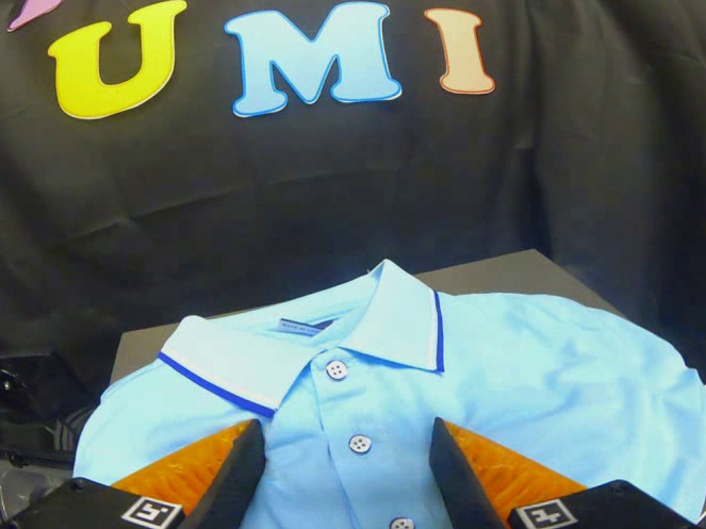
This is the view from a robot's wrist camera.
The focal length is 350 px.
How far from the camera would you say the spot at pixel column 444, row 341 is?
178 millimetres
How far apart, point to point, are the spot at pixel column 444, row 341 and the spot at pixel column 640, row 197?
754 millimetres
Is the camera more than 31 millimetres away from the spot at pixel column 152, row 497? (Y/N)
Y
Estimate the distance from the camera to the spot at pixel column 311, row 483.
110 millimetres
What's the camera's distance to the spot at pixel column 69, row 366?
648 millimetres
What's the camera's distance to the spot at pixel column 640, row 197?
573 millimetres
